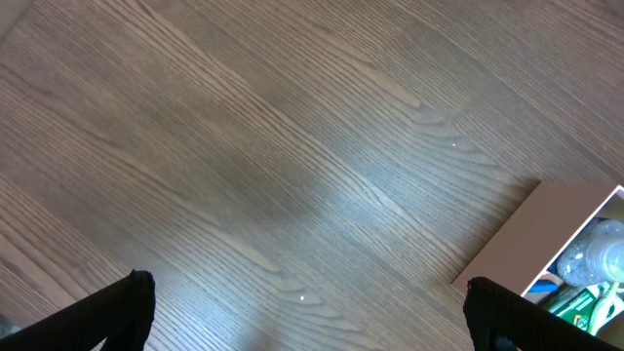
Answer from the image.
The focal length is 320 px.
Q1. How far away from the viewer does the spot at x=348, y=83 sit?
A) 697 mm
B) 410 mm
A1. B

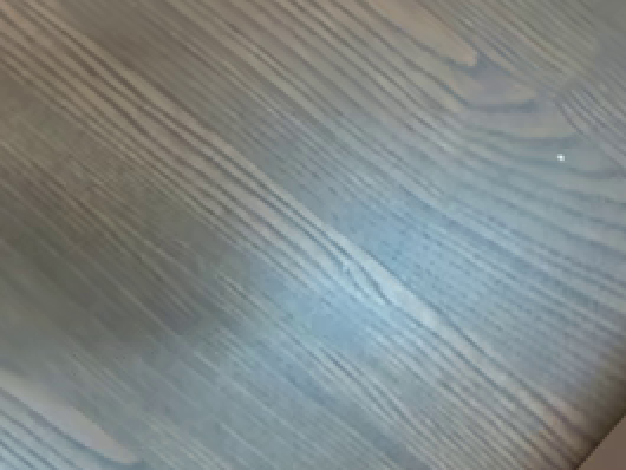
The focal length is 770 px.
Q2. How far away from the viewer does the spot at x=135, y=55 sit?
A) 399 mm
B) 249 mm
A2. A

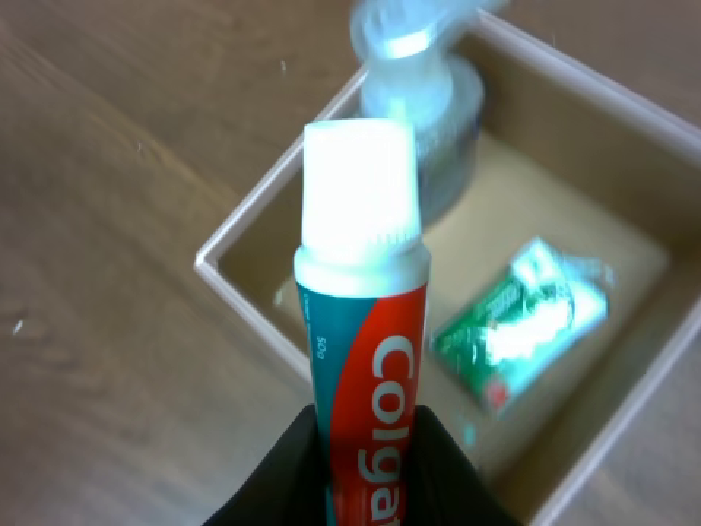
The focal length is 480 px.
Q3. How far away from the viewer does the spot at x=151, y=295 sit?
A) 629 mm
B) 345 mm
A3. B

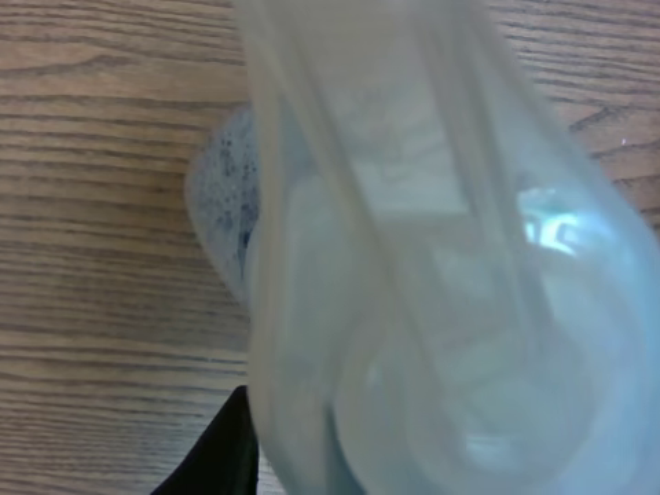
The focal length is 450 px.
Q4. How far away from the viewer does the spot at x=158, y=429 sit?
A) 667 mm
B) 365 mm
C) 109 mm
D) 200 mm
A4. D

